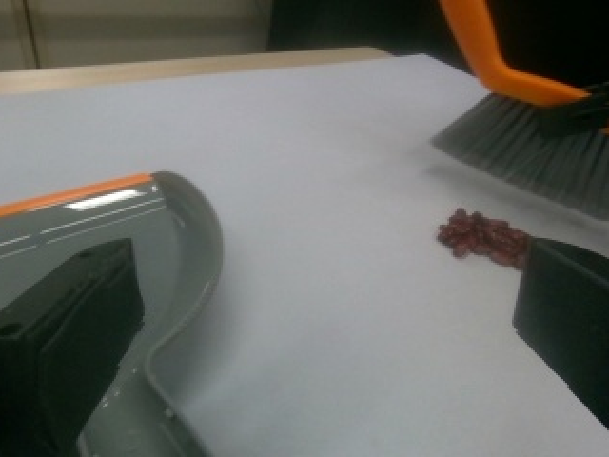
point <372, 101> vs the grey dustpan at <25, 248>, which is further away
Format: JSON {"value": "point <372, 101>"}
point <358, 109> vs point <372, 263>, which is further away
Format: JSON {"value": "point <358, 109>"}
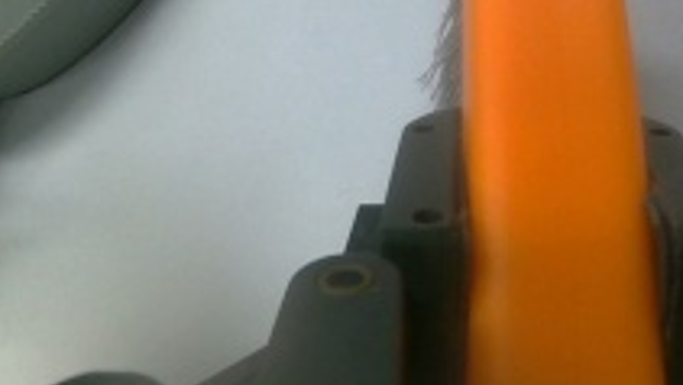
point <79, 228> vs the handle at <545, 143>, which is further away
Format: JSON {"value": "point <79, 228>"}
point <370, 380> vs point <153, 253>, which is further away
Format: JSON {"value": "point <153, 253>"}
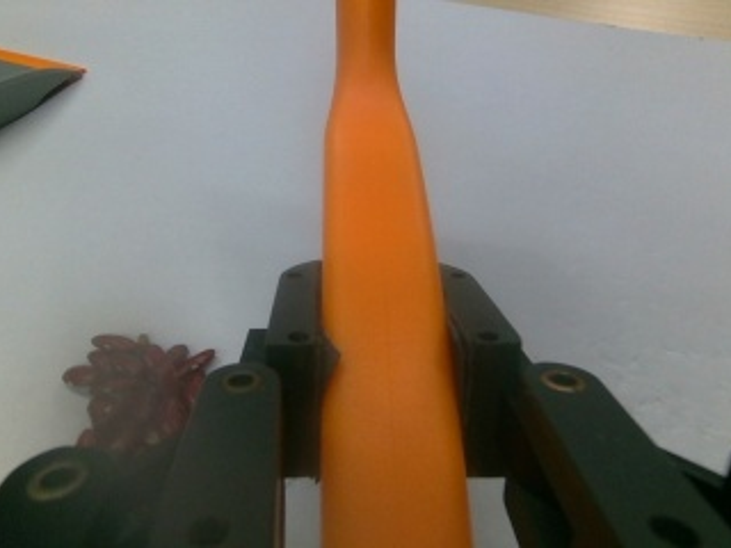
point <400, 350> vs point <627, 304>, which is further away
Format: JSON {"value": "point <627, 304>"}
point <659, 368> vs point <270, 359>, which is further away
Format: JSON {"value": "point <659, 368>"}
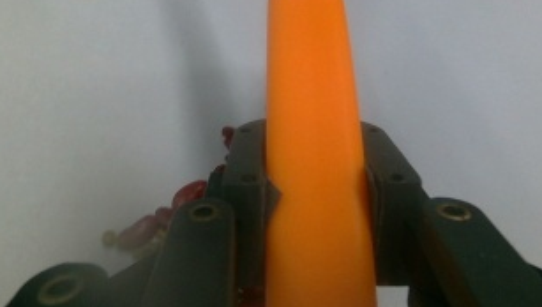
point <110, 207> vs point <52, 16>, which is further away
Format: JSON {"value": "point <52, 16>"}
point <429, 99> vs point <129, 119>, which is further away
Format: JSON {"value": "point <429, 99>"}
